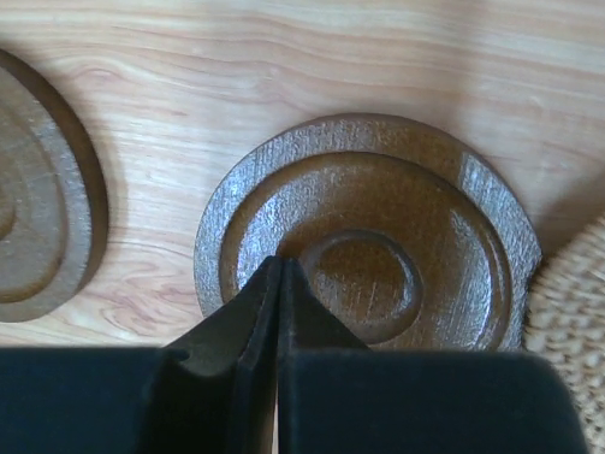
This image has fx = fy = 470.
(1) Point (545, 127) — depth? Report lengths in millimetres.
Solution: It's 126 mm away.
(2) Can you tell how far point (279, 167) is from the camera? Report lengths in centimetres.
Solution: Roughly 14.2 cm from the viewpoint.
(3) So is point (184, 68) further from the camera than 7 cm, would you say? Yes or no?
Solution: Yes.
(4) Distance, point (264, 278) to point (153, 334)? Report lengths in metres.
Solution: 0.087 m
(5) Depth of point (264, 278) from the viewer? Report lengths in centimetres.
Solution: That's 12.3 cm.
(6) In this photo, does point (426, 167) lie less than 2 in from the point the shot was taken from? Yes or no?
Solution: No.
